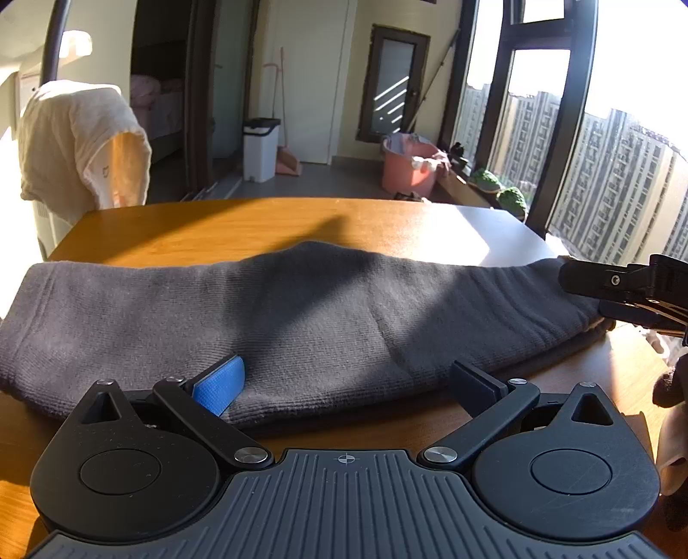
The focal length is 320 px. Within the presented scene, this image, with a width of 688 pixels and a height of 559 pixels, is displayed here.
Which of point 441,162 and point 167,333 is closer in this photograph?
point 167,333

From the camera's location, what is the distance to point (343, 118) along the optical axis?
2.270 metres

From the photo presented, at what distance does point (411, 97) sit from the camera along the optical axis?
2179 millimetres

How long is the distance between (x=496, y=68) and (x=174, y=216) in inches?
78.71

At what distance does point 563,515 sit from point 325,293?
0.572 feet

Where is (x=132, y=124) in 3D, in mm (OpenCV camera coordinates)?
(-243, -183, 276)

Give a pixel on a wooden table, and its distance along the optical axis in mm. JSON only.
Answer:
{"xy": [215, 232], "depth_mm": 288}

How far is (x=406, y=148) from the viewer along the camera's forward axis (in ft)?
6.980

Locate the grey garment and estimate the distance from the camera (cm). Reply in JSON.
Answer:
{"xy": [301, 310], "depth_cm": 18.6}

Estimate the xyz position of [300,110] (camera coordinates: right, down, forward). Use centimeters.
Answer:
(-33.1, -129.4, 214.6)

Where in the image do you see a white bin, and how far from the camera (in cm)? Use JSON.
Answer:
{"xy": [260, 148], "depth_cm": 180.4}

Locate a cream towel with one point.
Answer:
(82, 142)

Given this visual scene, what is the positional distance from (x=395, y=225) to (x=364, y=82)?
2.304 meters

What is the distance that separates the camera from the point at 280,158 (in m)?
2.117

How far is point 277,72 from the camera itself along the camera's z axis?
1956 millimetres

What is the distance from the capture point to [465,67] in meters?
1.932

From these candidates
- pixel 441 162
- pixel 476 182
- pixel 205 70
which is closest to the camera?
pixel 205 70

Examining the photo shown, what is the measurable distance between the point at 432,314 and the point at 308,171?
2218 mm

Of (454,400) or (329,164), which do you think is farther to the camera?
(329,164)

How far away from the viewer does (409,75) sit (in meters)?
2.087

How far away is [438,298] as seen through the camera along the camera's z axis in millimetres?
205
